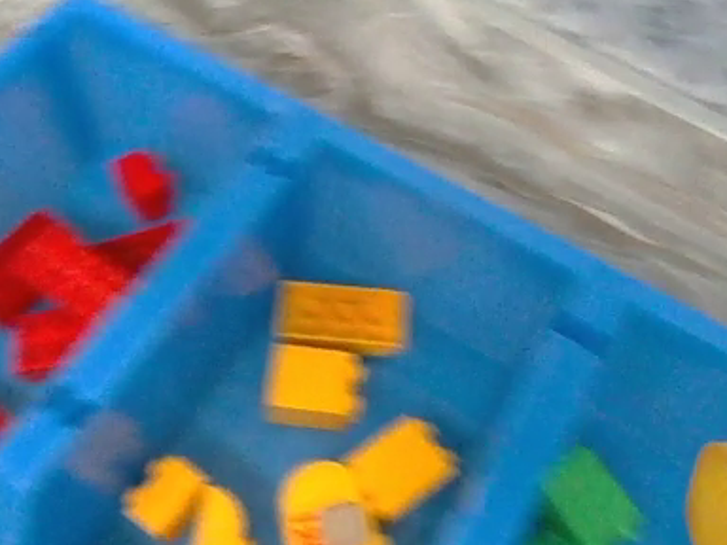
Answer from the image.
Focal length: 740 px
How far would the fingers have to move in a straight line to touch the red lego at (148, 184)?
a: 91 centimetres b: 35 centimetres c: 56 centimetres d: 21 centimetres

b

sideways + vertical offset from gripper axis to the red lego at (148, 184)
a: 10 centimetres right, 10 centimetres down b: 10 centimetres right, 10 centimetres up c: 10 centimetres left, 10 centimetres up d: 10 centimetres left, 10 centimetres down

d

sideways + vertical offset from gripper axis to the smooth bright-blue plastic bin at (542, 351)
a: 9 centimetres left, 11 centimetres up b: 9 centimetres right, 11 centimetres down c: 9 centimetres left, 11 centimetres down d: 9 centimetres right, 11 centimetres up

b

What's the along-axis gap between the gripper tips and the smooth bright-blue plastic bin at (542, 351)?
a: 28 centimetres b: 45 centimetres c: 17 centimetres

c

